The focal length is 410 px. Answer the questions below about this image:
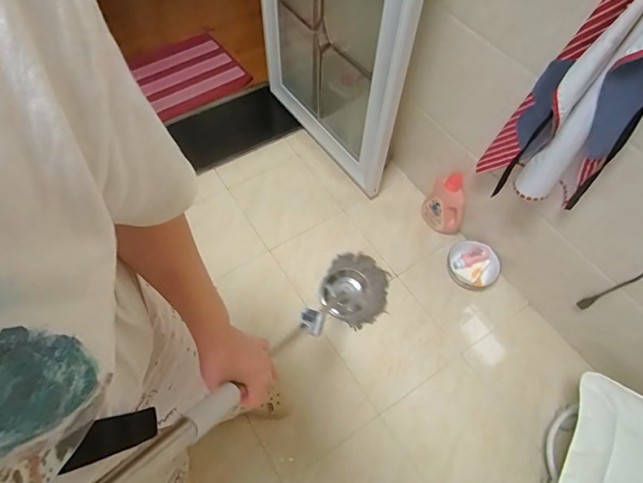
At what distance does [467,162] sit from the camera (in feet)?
4.337

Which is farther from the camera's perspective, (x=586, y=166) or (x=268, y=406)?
(x=268, y=406)

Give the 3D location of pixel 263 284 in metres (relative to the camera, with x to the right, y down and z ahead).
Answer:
(-0.184, 0.135, 1.301)

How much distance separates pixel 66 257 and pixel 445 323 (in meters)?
1.223

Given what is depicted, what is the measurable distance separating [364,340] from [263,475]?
45.5cm

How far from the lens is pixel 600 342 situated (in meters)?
1.163

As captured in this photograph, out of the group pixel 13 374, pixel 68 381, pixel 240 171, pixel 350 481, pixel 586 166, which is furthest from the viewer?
pixel 240 171

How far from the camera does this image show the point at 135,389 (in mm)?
409

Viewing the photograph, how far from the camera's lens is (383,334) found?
1271 mm

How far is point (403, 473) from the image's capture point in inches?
41.31

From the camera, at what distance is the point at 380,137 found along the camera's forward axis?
1.341 meters

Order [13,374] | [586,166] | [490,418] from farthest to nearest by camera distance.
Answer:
[490,418] → [586,166] → [13,374]

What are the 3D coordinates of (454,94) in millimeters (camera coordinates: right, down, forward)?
(395, -437, 1218)

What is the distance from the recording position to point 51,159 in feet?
0.634

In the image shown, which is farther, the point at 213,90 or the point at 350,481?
the point at 213,90

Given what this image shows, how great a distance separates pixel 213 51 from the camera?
2093mm

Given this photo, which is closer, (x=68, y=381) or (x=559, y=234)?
(x=68, y=381)

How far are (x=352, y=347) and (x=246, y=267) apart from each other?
424mm

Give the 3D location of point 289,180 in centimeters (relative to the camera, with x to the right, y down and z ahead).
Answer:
(-12.6, -23.5, 158.6)

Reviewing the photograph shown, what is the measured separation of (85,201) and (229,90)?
1.954 meters

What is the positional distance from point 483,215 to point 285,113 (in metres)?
1.014

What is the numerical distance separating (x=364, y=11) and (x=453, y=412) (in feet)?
4.439

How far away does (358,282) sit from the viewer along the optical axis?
4.233ft
